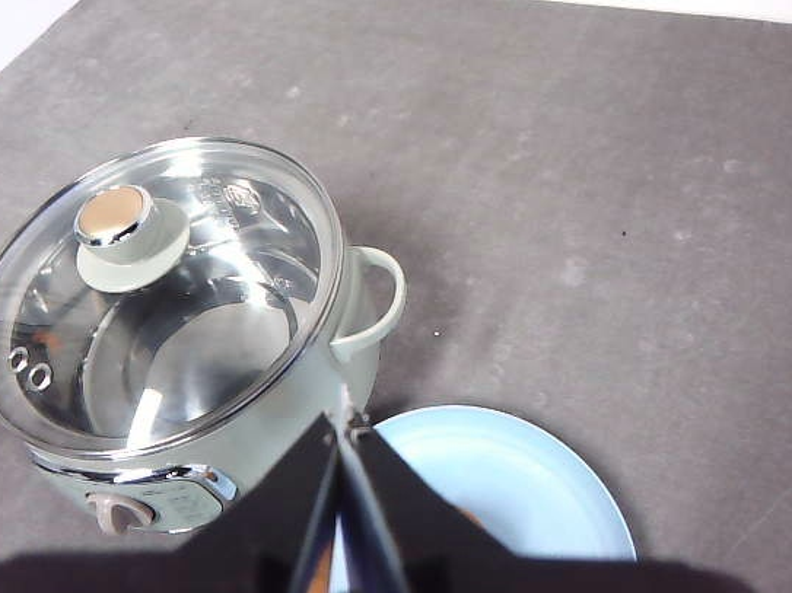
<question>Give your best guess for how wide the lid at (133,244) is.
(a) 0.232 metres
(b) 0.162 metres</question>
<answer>a</answer>
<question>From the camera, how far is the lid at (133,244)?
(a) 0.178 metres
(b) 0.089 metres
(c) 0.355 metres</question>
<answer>c</answer>
